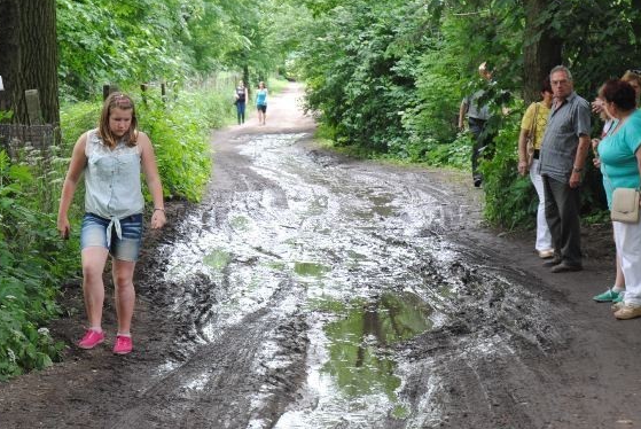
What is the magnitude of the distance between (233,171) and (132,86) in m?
3.18

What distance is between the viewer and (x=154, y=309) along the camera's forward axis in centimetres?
967

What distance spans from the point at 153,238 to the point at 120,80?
9.57m

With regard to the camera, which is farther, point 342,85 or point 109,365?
point 342,85

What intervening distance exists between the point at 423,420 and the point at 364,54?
74.0 feet

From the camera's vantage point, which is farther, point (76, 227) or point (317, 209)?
point (317, 209)

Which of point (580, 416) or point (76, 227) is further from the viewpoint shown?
point (76, 227)

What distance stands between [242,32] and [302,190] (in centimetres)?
4121

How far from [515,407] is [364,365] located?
5.01 ft

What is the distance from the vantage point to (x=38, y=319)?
8.49 metres

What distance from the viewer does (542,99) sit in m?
12.1

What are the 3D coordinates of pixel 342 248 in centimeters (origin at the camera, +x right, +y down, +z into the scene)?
(27, 41, 1266)

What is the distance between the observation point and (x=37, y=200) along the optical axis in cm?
1008

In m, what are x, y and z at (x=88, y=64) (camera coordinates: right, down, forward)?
(-4.73, -3.05, 21.07)

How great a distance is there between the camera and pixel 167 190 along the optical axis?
17.1 metres

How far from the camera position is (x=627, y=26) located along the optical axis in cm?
1259

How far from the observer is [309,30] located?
101ft

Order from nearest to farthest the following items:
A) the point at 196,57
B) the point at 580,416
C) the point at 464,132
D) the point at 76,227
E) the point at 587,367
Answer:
1. the point at 580,416
2. the point at 587,367
3. the point at 76,227
4. the point at 464,132
5. the point at 196,57

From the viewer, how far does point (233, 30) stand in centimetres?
5074

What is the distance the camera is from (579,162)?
34.4 feet

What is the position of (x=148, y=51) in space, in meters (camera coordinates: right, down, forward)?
(-3.81, -3.62, 22.93)

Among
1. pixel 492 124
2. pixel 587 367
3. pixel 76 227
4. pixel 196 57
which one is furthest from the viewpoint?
pixel 196 57

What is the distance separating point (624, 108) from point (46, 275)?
204 inches
